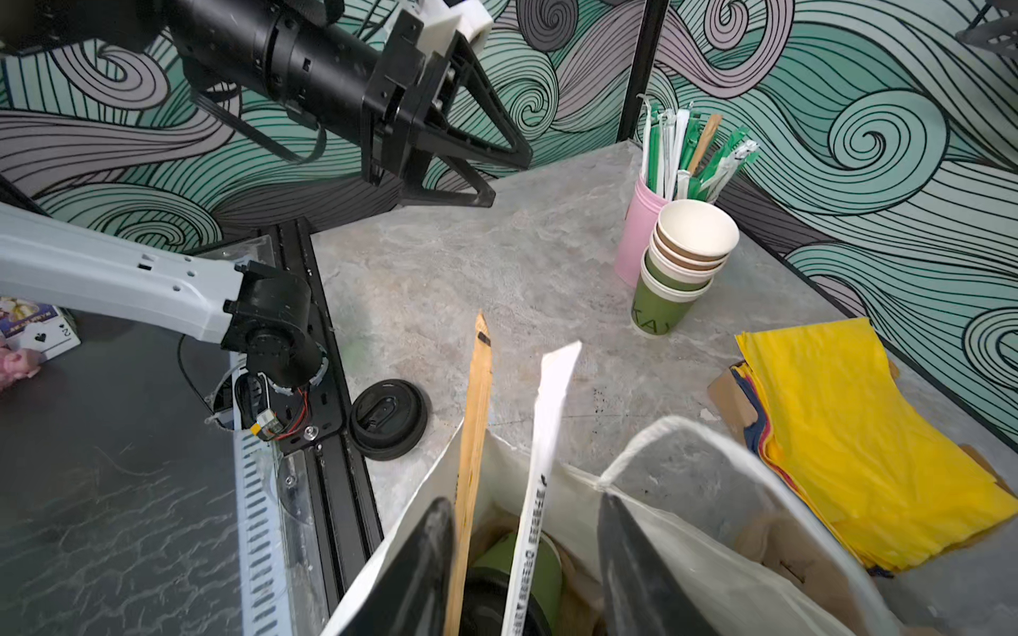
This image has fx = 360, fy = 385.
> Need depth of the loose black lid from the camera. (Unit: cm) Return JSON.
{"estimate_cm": 41.4}
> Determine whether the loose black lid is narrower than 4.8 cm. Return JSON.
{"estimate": false}
